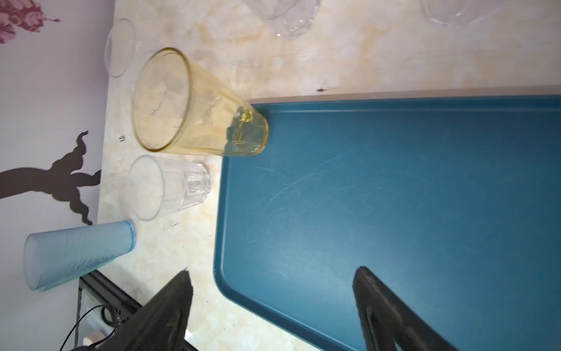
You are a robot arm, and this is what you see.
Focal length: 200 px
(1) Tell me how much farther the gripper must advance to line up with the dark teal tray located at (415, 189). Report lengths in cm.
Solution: Estimated 11.0 centimeters.
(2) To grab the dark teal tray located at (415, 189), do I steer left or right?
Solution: Pretty sure it's right.
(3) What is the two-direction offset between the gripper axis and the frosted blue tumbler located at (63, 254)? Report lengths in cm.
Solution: It's 34.7 centimeters left and 17.1 centimeters down.
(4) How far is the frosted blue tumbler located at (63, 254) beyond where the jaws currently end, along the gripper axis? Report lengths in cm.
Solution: Estimated 16.5 centimeters.
